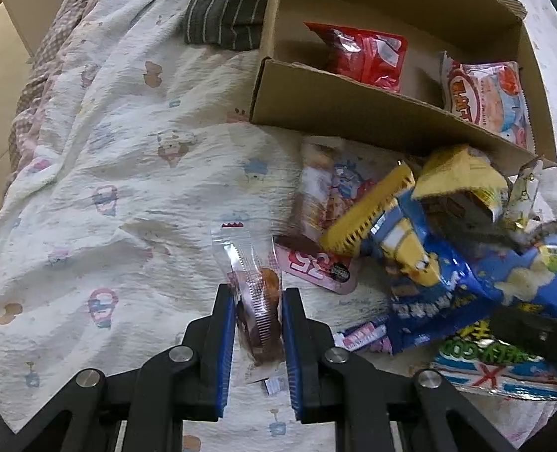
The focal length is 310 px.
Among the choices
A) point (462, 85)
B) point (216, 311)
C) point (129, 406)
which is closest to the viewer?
point (129, 406)

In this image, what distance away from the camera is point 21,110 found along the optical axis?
0.836ft

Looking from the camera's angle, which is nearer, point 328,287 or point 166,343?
point 166,343

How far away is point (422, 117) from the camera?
0.580 feet

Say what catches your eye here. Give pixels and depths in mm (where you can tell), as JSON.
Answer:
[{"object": "bed", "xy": [95, 178], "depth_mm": 196}, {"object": "pink-and-white packet", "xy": [488, 98], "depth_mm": 230}, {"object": "small clear-wrapped brown snack", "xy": [257, 297]}, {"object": "red packet", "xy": [364, 53], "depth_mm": 220}]

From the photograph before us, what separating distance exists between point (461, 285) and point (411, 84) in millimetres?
218

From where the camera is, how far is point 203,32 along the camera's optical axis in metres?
0.239

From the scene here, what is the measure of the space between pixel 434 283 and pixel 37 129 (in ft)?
1.139

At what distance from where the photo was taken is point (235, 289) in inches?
4.54

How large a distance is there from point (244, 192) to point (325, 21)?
0.686 ft

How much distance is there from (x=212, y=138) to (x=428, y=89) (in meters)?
0.235

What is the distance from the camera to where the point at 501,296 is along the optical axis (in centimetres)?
13.8

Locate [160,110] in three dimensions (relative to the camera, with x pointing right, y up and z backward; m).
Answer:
(-0.093, 0.092, -0.218)

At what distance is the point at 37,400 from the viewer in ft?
0.405

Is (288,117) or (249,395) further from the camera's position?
(288,117)

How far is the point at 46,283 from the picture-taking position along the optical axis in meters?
0.161

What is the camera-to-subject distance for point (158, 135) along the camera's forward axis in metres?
0.203

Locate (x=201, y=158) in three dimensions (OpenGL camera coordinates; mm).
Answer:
(-52, 46, -202)
